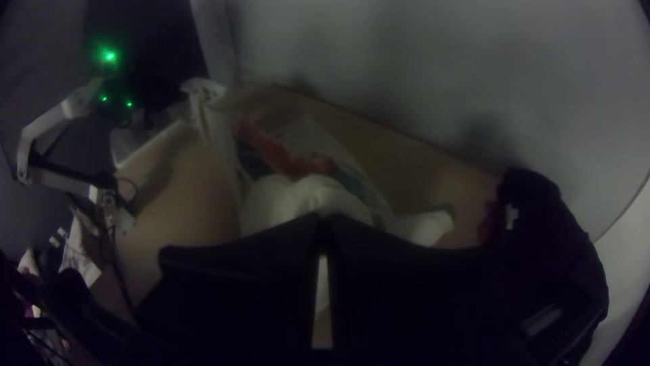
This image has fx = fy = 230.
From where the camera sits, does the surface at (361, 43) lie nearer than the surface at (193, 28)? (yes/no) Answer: yes
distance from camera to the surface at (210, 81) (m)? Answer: about 0.959 metres
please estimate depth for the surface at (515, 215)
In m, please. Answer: about 0.254 metres
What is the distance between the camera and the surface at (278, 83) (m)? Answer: about 1.065 metres
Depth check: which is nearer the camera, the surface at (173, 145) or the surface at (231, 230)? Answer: the surface at (231, 230)
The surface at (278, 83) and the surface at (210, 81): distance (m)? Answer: about 0.330 metres
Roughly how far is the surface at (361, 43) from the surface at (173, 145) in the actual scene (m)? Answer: about 0.676 metres
